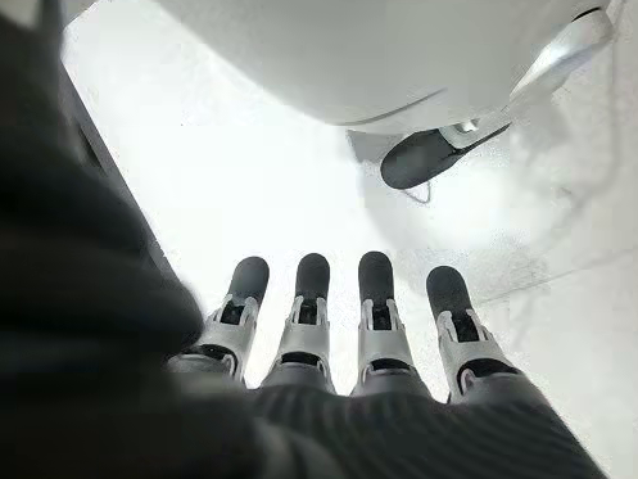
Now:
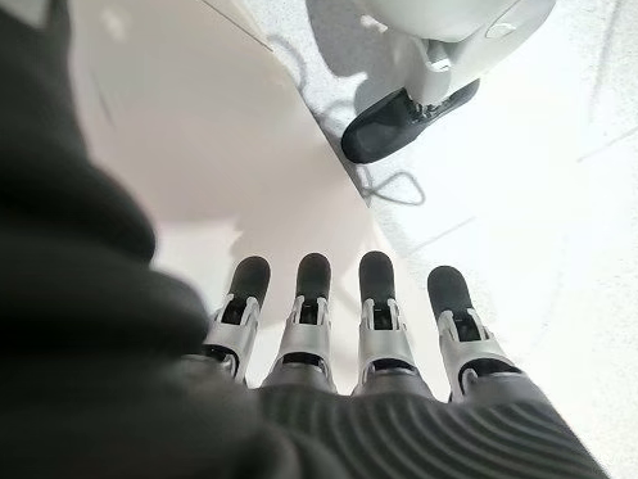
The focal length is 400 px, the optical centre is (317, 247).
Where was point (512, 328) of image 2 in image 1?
[598, 374]
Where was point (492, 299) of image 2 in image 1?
[561, 338]
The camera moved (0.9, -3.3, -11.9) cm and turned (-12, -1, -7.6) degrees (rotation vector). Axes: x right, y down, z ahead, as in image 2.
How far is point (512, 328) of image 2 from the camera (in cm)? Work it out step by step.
In image 1: (598, 374)
Lens distortion: too large to triangulate
Estimated depth ≈ 53.1 cm
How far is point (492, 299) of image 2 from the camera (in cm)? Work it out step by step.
In image 1: (561, 338)
Lens distortion: too large to triangulate
Estimated depth ≈ 53.2 cm
